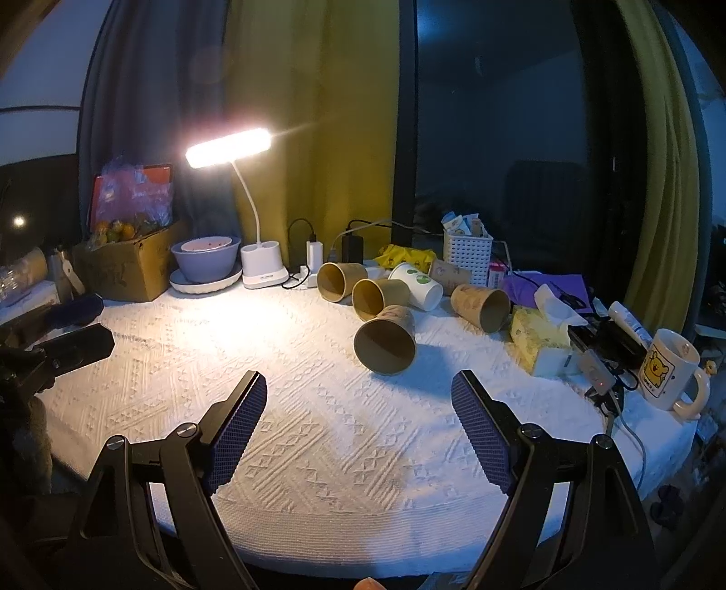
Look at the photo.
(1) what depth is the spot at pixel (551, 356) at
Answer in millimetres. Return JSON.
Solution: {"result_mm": 287}
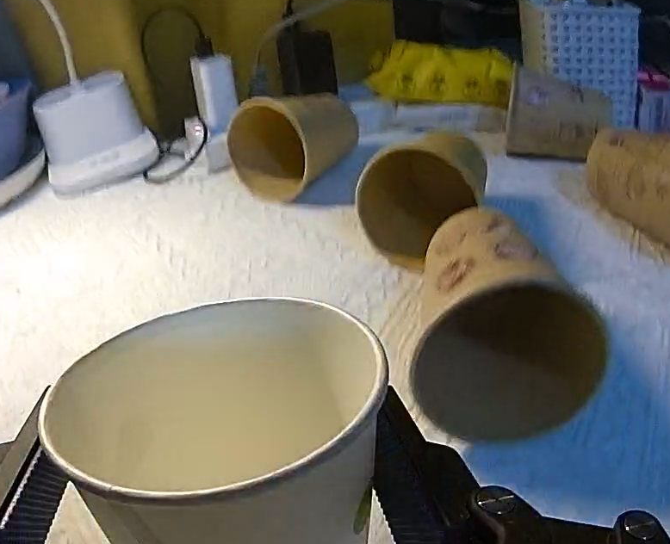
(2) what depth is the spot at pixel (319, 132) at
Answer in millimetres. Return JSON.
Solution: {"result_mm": 349}
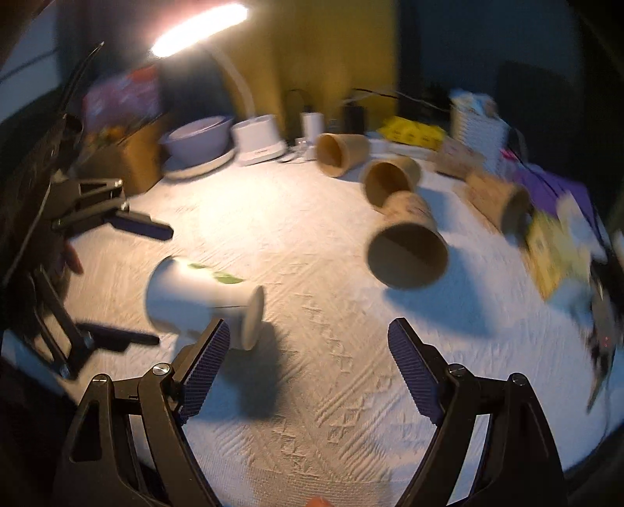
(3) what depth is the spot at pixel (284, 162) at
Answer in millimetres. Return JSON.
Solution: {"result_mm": 434}
